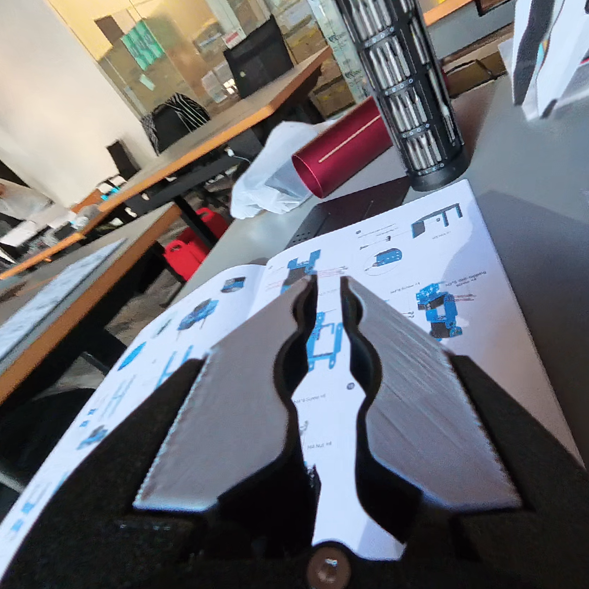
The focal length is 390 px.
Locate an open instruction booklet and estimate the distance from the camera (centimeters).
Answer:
(464,255), 25.8 centimeters

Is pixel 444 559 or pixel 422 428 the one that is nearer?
pixel 444 559

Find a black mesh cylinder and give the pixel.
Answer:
[393,62]

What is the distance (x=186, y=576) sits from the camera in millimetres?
51

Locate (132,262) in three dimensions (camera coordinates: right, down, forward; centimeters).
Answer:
(-34.8, -6.4, 92.7)

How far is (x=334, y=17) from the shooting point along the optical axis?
3.753 meters

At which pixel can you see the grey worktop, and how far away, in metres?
(551,163), 0.279 metres

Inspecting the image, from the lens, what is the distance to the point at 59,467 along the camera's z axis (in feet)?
1.134

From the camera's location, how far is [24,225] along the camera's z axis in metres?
2.735

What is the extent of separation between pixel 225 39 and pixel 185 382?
5004 millimetres

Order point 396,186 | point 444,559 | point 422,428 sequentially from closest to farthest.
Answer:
point 444,559, point 422,428, point 396,186

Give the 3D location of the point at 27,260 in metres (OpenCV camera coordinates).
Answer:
(-1.752, -0.208, 2.878)

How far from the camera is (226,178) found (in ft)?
14.898

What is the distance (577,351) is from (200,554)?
17.8 centimetres

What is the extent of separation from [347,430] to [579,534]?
0.513 feet

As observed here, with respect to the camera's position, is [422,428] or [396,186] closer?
[422,428]

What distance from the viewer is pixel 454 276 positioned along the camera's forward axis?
0.247 m

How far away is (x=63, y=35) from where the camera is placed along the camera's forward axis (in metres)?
4.880

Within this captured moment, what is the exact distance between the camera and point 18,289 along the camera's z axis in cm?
144.1

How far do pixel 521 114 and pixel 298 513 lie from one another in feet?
1.288
